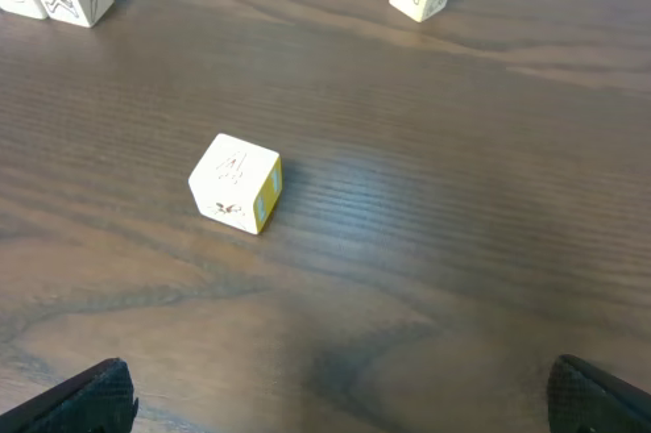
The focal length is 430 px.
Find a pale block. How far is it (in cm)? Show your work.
Location: (236, 175)
Opposite edges: (220, 221), (250, 144)
Size in pixels = sqrt((250 - 220)^2 + (221 - 144)^2) = 83 px
Physical size: about 3.9 cm
Distance = focal length * physical size / size in pixels = 430 * 3.9 / 83 = 20.2 cm
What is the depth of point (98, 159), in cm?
21.9
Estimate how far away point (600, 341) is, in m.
0.192
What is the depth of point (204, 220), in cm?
20.7
